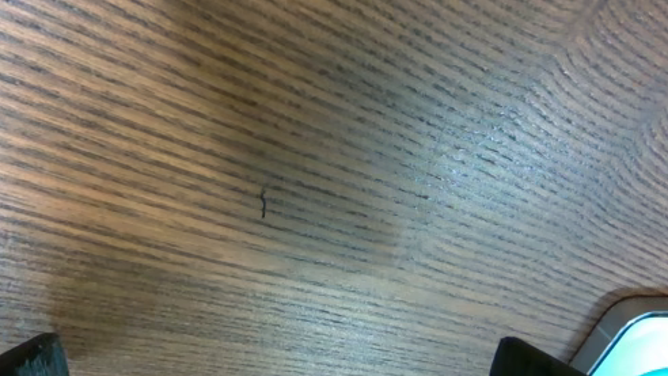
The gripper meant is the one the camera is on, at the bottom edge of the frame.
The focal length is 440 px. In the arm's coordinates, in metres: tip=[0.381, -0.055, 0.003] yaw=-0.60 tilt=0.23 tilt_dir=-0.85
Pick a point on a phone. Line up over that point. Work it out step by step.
Phone: pixel (648, 354)
Where the gripper would land: (268, 311)
Offset right in the picture ≈ 0.125 m
Offset up in the picture ≈ -0.038 m
Picture right, in the arm's axes = (cos(yaw), sin(yaw)) = (cos(-0.60), sin(-0.60)) = (0.825, -0.565)
Picture up, in the arm's axes = (-sin(yaw), cos(yaw)) = (0.565, 0.825)
Move = offset right · picture right + offset up · picture up = 0.125 · (0.825, -0.565) + (-0.038) · (0.565, 0.825) = (0.082, -0.102) m
Goal = tip + move = (0.381, -0.055) + (0.082, -0.102) = (0.463, -0.157) m
Distance to move = √(0.082² + (-0.102)²) = 0.131 m
Lined up before moving (within 0.02 m)? 0.131 ≥ 0.02, so no
